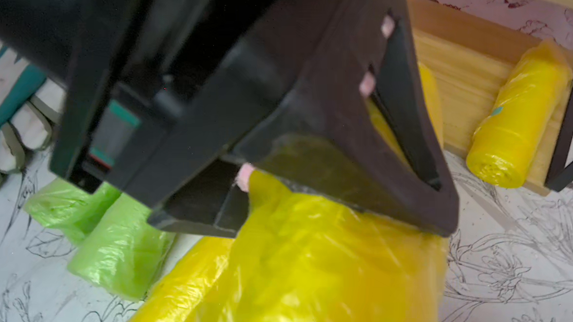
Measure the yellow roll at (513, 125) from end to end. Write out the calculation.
Real size ≈ 15.4 cm
Opposite edges: (487, 182), (552, 40)
Apparent size = √((552 - 487)² + (182 - 40)²) = 156 px
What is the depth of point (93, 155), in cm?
7.9
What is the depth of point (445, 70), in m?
0.386
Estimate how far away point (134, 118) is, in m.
0.062
